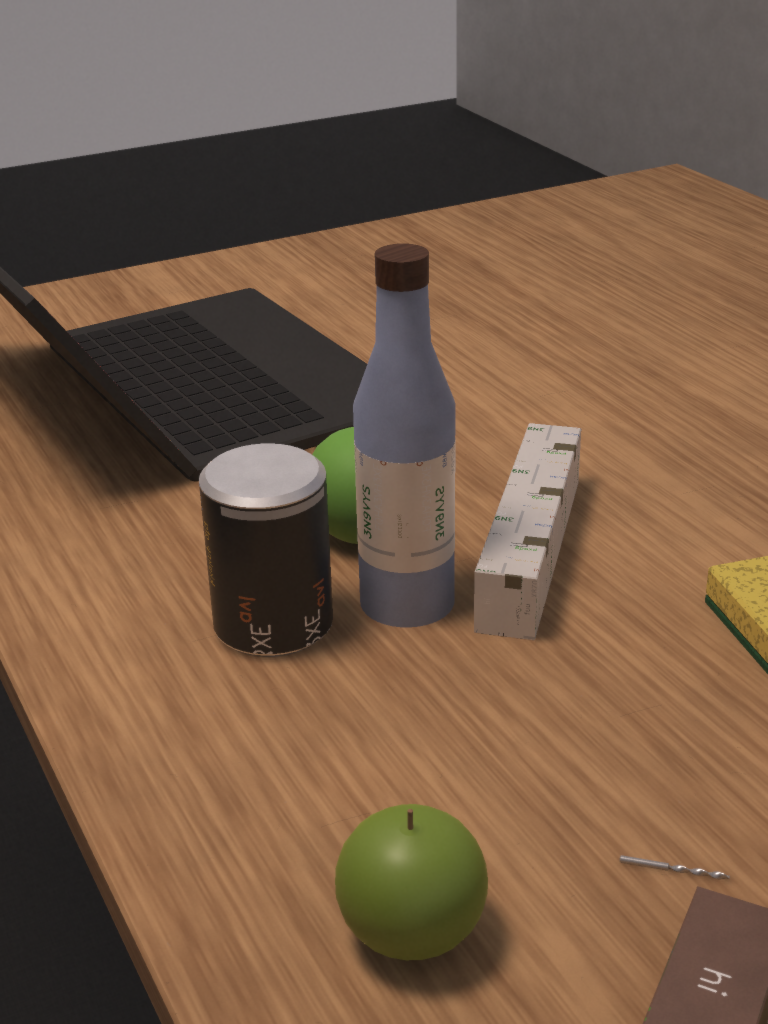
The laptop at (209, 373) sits 46.1 inches from the camera.
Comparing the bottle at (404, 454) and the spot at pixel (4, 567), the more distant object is the spot at pixel (4, 567).
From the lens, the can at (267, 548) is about 31.7 inches away.
